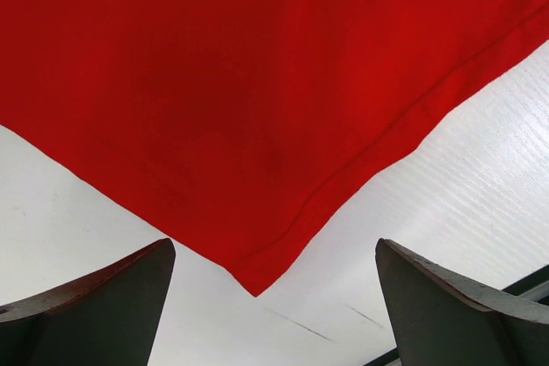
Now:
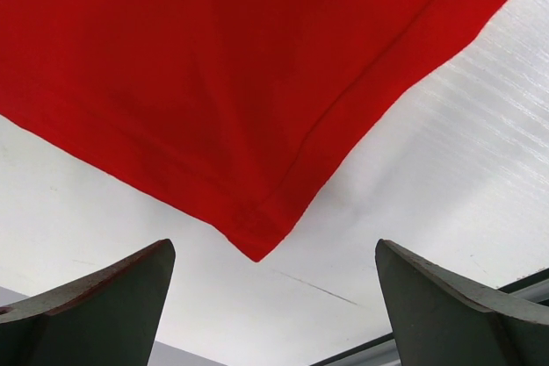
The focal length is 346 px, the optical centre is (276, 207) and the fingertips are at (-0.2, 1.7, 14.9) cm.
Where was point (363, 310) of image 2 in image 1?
[336, 346]
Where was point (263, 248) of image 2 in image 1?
[262, 284]
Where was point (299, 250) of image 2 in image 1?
[291, 289]
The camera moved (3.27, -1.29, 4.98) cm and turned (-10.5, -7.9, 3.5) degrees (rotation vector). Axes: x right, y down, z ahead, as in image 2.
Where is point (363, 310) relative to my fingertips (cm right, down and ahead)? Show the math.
Same point in image 1: (336, 346)
Lens distortion: small
Corrected for the turn = (336, 346) rotated by (10.5, 7.9, -3.5) degrees = (389, 275)
Parallax in y = 275 - 310 = -35 px
Pixels from centre = 275 - 207 = 68 px
Depth = (focal length × move down - pixels from centre × move ahead) / parallax = (346 × (-1.29) - 68 × 4.98) / (-35) = (-446.34 - 338.64) / (-35) = -784.98 / (-35) = 22.4 cm
Right of the camera = (x - centre x) × depth / focal length = (363 - 276) × 22.4 / 346 = 5.6 cm
Down from the camera = (y - centre y) × depth / focal length = (310 - 207) × 22.4 / 346 = 6.7 cm
From the fingertips = (right, down, depth) - fingertips = (5.6, 6.7, 22.4) - (-0.2, 1.7, 14.9) = (5.8, 5.0, 7.5) cm
Between the fingers? no
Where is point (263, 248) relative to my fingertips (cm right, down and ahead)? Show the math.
Same point in image 1: (262, 284)
Lens distortion: small
Corrected for the turn = (262, 284) rotated by (10.5, 7.9, -3.5) degrees = (312, 219)
Parallax in x = 312 - 263 = 49 px
Pixels from centre = 312 - 276 = 36 px
Depth = (focal length × move right - pixels from centre × move ahead) / parallax = (346 × 3.27 - 36 × 4.98) / 49 = (1131.42 - 179.28) / 49 = 952.14 / 49 = 19.4 cm
Right of the camera = (x - centre x) × depth / focal length = (263 - 276) × 19.4 / 346 = -0.7 cm
Down from the camera = (y - centre y) × depth / focal length = (248 - 207) × 19.4 / 346 = 2.3 cm
From the fingertips = (right, down, depth) - fingertips = (-0.7, 2.3, 19.4) - (-0.2, 1.7, 14.9) = (-0.5, 0.6, 4.5) cm
Between the fingers? no
